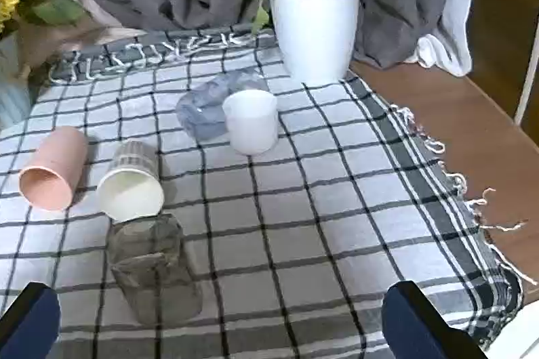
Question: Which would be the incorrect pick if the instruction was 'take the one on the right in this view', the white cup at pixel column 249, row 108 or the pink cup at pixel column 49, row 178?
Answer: the pink cup

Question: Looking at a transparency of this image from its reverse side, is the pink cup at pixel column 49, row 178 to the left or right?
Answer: right

